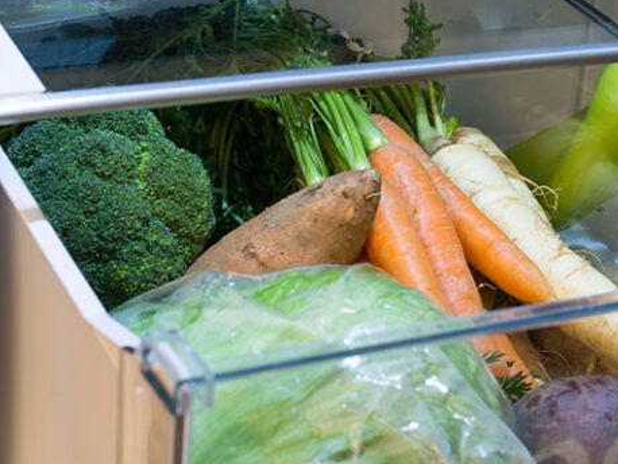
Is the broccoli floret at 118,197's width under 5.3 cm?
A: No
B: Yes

A

